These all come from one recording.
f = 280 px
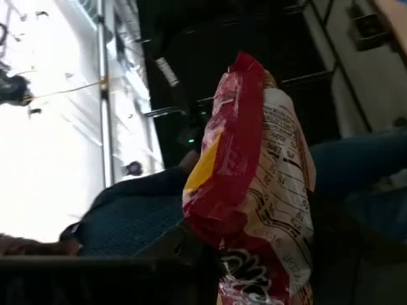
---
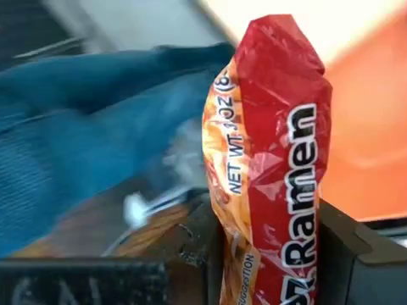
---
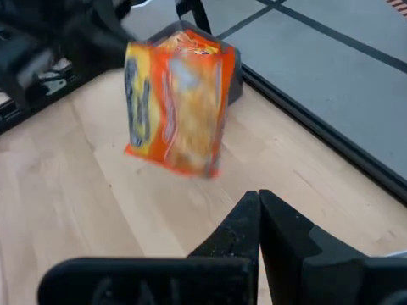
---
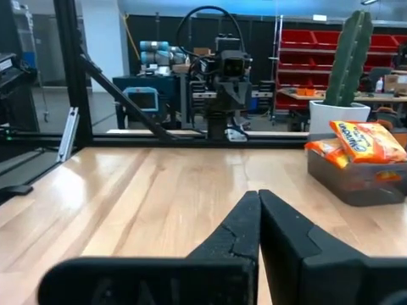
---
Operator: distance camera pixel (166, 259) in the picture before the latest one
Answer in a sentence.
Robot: The depth of pixel (166, 259) in the picture before the latest one is 0.04 metres.
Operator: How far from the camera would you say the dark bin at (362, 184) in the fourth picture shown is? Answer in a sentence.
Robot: Relative to the camera, the dark bin at (362, 184) in the fourth picture shown sits at a depth of 0.44 metres.
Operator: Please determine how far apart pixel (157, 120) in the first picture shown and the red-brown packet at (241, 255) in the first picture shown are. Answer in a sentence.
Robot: The actual distance between pixel (157, 120) in the first picture shown and the red-brown packet at (241, 255) in the first picture shown is close to 2.67 metres.
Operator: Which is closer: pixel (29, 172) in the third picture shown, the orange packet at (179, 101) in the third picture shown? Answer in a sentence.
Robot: Comparing how far pixel (29, 172) in the third picture shown and the orange packet at (179, 101) in the third picture shown are from the camera, the nearer is the orange packet at (179, 101) in the third picture shown.
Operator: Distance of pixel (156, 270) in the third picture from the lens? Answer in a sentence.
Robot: The image puts pixel (156, 270) in the third picture at a depth of 0.04 metres.
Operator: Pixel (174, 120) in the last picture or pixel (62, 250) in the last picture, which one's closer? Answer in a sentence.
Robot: Of pixel (62, 250) in the last picture and pixel (174, 120) in the last picture, the one in front from the camera's view is pixel (62, 250) in the last picture.
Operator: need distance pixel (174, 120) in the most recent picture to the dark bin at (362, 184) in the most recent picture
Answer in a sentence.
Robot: Taking depth into account, pixel (174, 120) in the most recent picture and the dark bin at (362, 184) in the most recent picture are 2.62 metres apart.
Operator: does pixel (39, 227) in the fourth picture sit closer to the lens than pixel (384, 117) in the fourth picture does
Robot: yes
